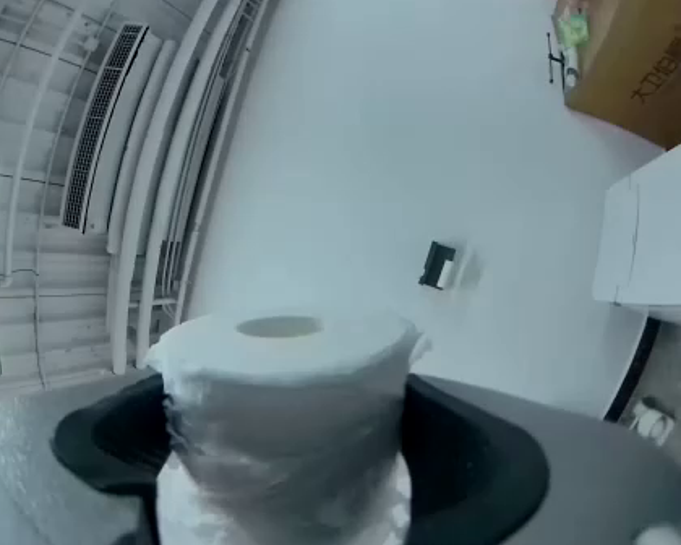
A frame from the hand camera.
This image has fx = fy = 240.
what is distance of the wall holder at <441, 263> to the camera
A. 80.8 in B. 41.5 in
B. 41.5 in

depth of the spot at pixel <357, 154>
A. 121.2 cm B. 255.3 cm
A. 121.2 cm

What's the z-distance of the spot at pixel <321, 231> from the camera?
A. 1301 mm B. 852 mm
A. 1301 mm

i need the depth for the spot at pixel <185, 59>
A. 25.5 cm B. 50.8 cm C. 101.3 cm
C. 101.3 cm

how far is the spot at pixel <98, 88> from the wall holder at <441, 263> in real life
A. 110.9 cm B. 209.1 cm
B. 209.1 cm

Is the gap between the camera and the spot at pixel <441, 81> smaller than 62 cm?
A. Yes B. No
B. No

